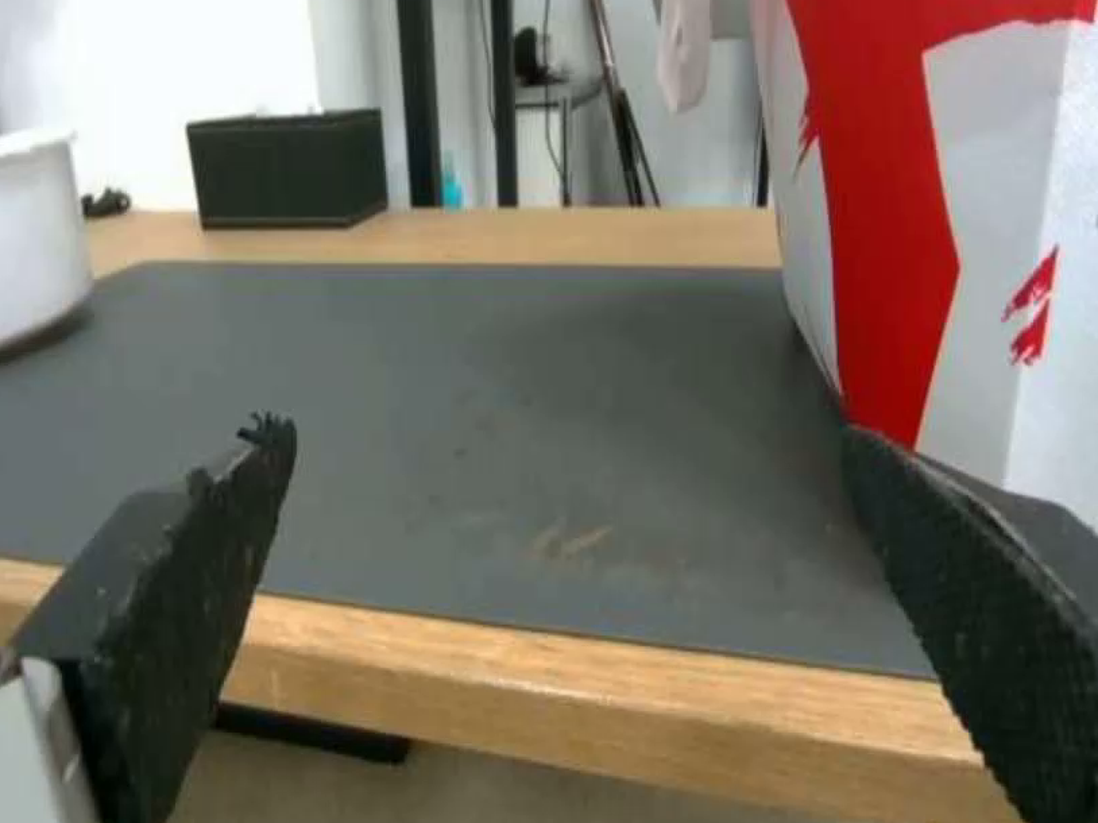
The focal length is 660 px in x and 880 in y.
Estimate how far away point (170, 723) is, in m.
0.08
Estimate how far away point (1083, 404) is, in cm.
18.7
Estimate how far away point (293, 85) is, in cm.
86.4
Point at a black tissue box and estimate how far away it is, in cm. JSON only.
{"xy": [270, 173], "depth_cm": 77.1}
